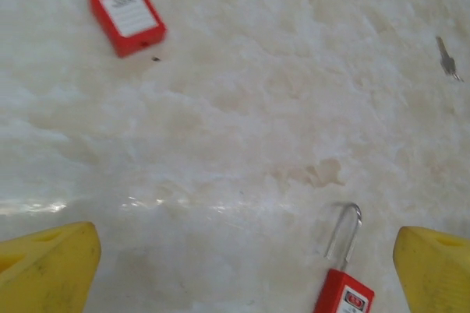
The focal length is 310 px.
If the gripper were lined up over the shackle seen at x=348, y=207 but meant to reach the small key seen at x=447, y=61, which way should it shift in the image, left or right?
right
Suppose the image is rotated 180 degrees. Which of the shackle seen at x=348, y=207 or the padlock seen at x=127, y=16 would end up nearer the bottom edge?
the padlock
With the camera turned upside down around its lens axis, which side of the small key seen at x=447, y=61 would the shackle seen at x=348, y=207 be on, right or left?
right
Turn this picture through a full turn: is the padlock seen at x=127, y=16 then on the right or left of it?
left
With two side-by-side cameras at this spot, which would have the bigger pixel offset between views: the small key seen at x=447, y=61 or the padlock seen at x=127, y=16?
the padlock
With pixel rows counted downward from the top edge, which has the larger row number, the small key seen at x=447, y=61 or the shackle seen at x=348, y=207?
the shackle
